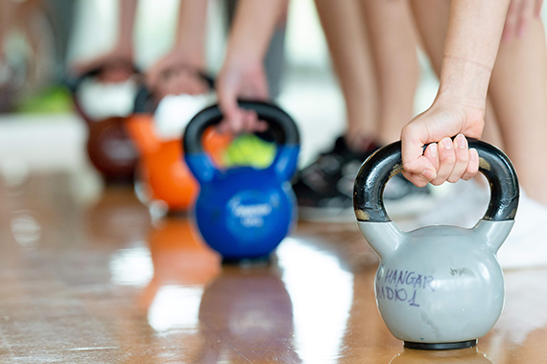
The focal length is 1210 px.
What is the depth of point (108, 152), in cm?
276.9
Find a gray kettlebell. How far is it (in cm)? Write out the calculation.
Pixel: (438, 258)
Edge pixels: (399, 143), (447, 348)
Size in the image = √((447 − 399)² + (348 − 143)²) = 211 px
Actual size ≈ 23.8 cm
Distance = focal length × actual size / size in the image = 1210 × 23.8 / 211 = 136.5 cm
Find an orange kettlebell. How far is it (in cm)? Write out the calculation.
Pixel: (167, 158)
Edge pixels: (135, 101), (192, 202)
Size in the image = √((192 − 135)² + (202 − 101)²) = 116 px
Actual size ≈ 21.9 cm
Distance = focal length × actual size / size in the image = 1210 × 21.9 / 116 = 228.4 cm
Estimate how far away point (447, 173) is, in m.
1.347
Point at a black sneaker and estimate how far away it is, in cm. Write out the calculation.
Pixel: (338, 188)
Edge pixels: (296, 182), (431, 196)
Size in the image = √((431 − 296)² + (196 − 182)²) = 136 px
Actual size ≈ 24.7 cm
Distance = focal length × actual size / size in the image = 1210 × 24.7 / 136 = 219.8 cm
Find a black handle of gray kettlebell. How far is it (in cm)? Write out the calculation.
Pixel: (393, 166)
Edge pixels: (355, 183), (516, 181)
Size in the image = √((516 − 355)² + (183 − 181)²) = 161 px
Actual size ≈ 18.3 cm
Distance = focal length × actual size / size in the image = 1210 × 18.3 / 161 = 137.5 cm
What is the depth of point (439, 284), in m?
1.347
